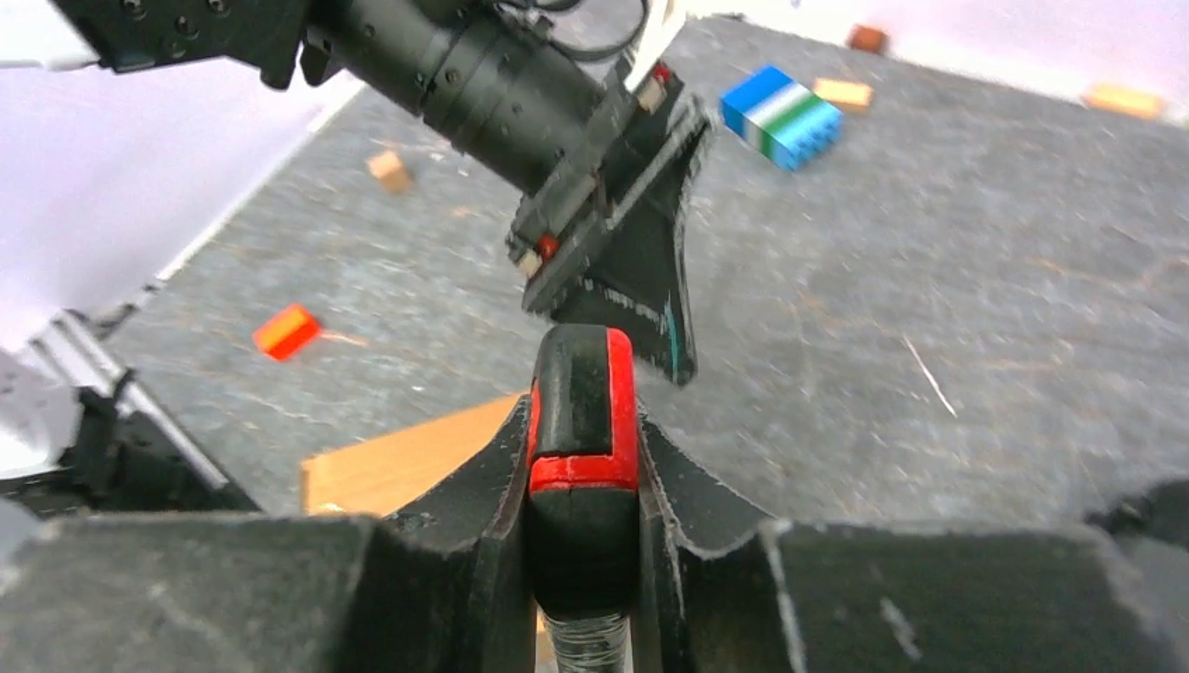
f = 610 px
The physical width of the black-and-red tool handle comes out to 17 mm.
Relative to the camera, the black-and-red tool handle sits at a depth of 92 mm.
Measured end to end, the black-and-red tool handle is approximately 45 mm.
